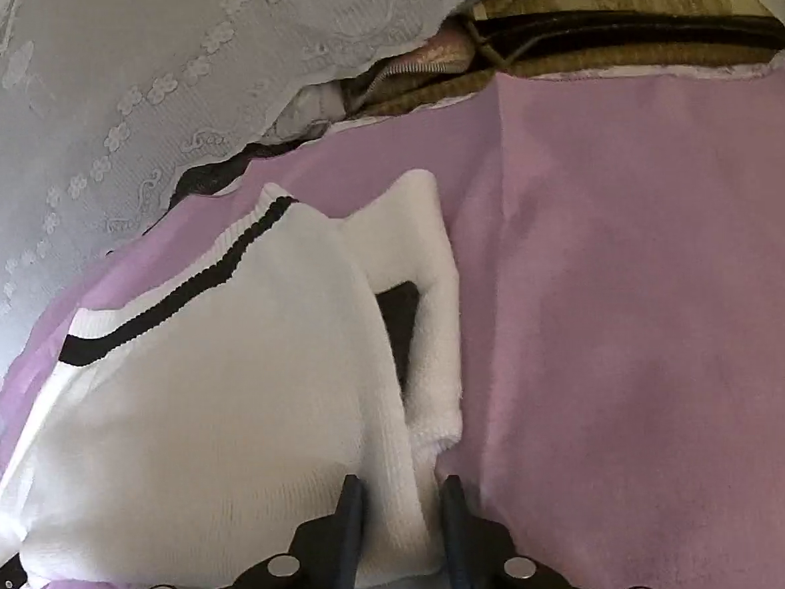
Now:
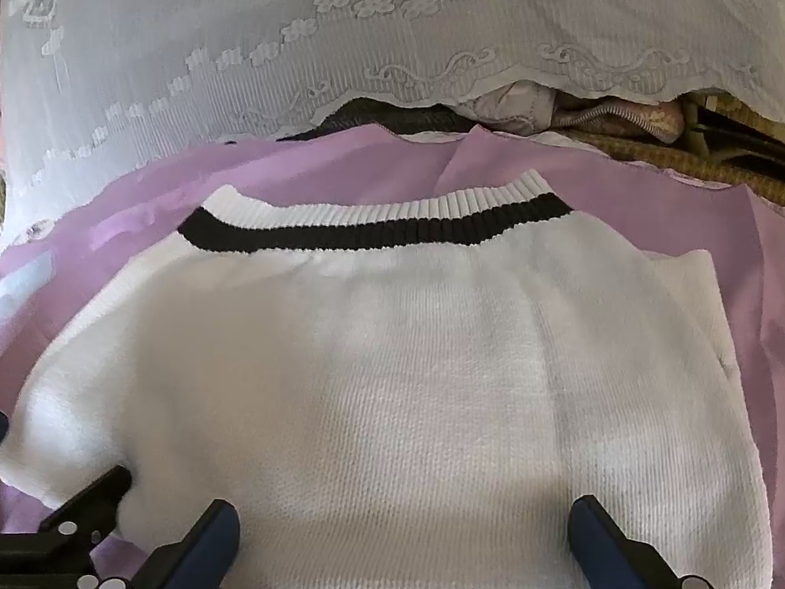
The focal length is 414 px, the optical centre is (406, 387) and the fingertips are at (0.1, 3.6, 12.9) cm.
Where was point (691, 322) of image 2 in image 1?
[353, 268]
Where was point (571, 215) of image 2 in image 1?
[287, 211]
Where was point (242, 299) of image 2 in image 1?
[95, 398]
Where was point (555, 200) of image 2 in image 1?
[283, 202]
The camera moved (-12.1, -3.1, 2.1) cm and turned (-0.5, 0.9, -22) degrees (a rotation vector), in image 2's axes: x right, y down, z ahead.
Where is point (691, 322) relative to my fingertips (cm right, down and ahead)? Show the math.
Match in image 1: (353, 268)
Lens distortion: too large to triangulate
Depth ≈ 14.0 cm
Right of the camera ≈ 11.8 cm
Down from the camera ≈ -2.7 cm
Offset = (right, down, depth) - fingertips = (11.8, -2.7, 14.0) - (0.1, 3.6, 12.9) = (11.7, -6.3, 1.1) cm
Between the fingers? no
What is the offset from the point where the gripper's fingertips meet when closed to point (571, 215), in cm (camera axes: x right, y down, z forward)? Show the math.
Match in image 1: (287, 211)
Lens distortion: too large to triangulate
Depth ≈ 20.3 cm
Right of the camera ≈ 9.2 cm
Down from the camera ≈ -9.6 cm
Offset = (right, down, depth) - fingertips = (9.2, -9.6, 20.3) - (0.1, 3.6, 12.9) = (9.1, -13.2, 7.4) cm
Between the fingers? no
